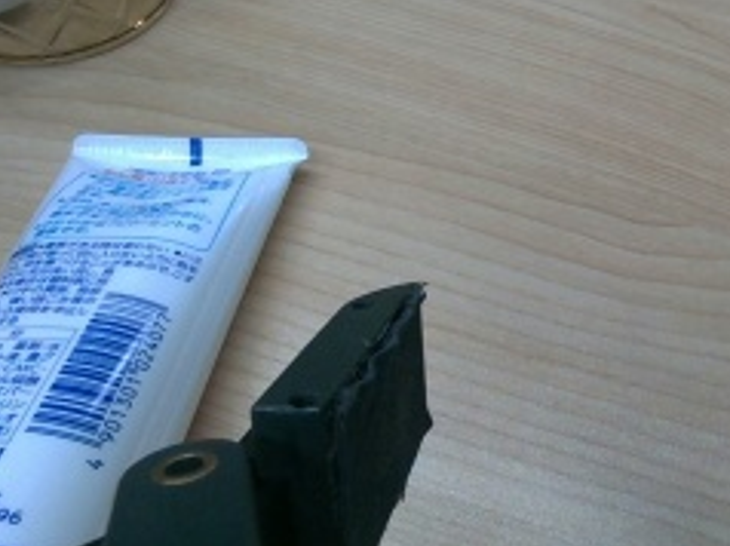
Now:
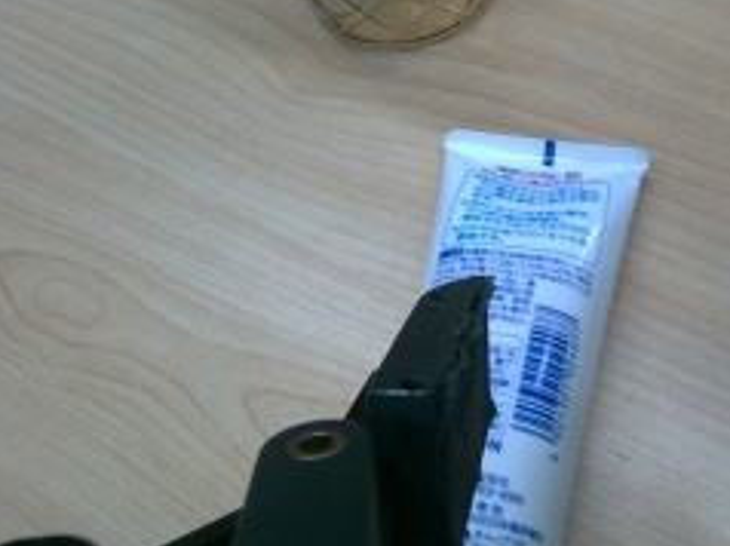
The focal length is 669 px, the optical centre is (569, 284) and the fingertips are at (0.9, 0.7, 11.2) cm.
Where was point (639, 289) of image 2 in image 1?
[287, 283]
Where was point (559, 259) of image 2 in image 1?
[154, 244]
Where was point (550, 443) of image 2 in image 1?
[92, 446]
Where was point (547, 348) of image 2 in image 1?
[109, 337]
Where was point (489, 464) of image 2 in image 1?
out of view
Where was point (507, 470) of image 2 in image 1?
[3, 483]
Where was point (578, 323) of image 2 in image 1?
[166, 311]
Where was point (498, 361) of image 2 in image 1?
[33, 356]
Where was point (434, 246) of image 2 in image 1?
[11, 250]
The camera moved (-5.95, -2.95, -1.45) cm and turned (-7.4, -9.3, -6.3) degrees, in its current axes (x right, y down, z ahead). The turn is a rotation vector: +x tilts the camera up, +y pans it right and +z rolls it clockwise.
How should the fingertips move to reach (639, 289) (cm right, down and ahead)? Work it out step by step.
Match in image 1: (287, 283)
Lens distortion: small
Corrected for the turn = (287, 283) rotated by (7.4, 9.3, 6.3) degrees = (412, 174)
Disparity in x = 412 - 639 = -227 px
Pixels from centre = 412 - 569 = -157 px
Depth = (focal length * move right - pixels from centre * move ahead) / disparity = (669 * (-5.95) - (-157) * (-1.45)) / (-227) = (-3980.55 - 227.65) / (-227) = -4208.2 / (-227) = 18.5 cm
Right of the camera = (x - centre x) * depth / focal length = (639 - 569) * 18.5 / 669 = 1.9 cm
Down from the camera = (y - centre y) * depth / focal length = (289 - 284) * 18.5 / 669 = 0.1 cm
From the fingertips = (right, down, depth) - fingertips = (1.9, 0.1, 18.5) - (0.9, 0.7, 11.2) = (1.0, -0.6, 7.3) cm
If I closed now, would that point be between the fingertips? no
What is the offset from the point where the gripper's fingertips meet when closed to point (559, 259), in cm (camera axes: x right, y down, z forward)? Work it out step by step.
Match in image 1: (154, 244)
Lens distortion: small
Corrected for the turn = (154, 244) rotated by (7.4, 9.3, 6.3) degrees = (296, 126)
Disparity in x = 296 - 559 = -263 px
Pixels from centre = 296 - 569 = -273 px
Depth = (focal length * move right - pixels from centre * move ahead) / disparity = (669 * (-5.95) - (-273) * (-1.45)) / (-263) = (-3980.55 - 395.85) / (-263) = -4376.4 / (-263) = 16.6 cm
Right of the camera = (x - centre x) * depth / focal length = (559 - 569) * 16.6 / 669 = -0.2 cm
Down from the camera = (y - centre y) * depth / focal length = (259 - 284) * 16.6 / 669 = -0.6 cm
From the fingertips = (right, down, depth) - fingertips = (-0.2, -0.6, 16.6) - (0.9, 0.7, 11.2) = (-1.1, -1.3, 5.4) cm
If I closed now, would that point be between the fingertips? no
